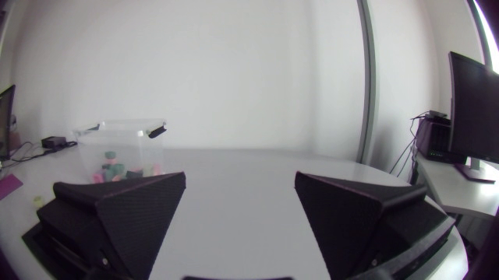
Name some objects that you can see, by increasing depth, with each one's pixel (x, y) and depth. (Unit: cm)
1. clear plastic bin: [124, 149], 36.0 cm
2. green block: [118, 169], 37.9 cm
3. green block: [108, 174], 38.3 cm
4. pink block: [98, 178], 38.5 cm
5. green block: [148, 169], 41.6 cm
6. pink block: [157, 170], 47.6 cm

